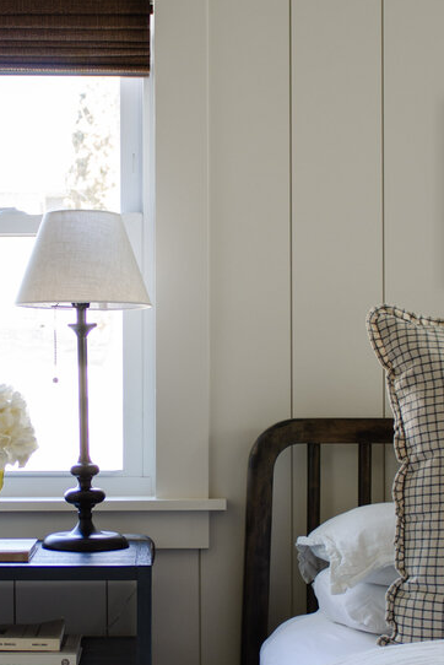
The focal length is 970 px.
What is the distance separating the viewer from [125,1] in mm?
2356

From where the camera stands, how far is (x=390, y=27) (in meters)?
2.38

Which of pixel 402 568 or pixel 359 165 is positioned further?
pixel 359 165

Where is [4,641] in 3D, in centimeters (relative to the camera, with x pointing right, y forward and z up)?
(-42, 183, -60)

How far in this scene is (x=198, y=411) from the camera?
2.28 meters

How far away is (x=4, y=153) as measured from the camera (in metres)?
2.42

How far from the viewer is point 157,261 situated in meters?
2.29

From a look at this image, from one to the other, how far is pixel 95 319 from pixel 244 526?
2.04 feet

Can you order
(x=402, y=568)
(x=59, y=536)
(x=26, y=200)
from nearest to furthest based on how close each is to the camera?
(x=402, y=568) < (x=59, y=536) < (x=26, y=200)

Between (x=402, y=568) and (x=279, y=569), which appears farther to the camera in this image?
(x=279, y=569)

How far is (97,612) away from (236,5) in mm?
1469

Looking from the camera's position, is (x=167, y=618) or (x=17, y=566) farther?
(x=167, y=618)

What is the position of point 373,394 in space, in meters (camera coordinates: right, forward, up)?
(0.35, 2.32, -0.15)

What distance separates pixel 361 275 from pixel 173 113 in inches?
22.9

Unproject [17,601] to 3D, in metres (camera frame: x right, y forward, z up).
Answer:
(-0.48, 2.25, -0.64)

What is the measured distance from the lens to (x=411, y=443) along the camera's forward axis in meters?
1.76

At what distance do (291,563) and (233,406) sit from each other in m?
0.39

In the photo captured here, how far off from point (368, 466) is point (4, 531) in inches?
34.0

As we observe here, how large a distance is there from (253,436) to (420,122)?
83cm

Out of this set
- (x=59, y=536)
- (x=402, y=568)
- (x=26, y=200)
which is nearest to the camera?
(x=402, y=568)

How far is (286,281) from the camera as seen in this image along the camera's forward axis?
233 cm

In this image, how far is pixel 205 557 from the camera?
227 cm

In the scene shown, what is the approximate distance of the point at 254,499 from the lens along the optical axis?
2.19 meters
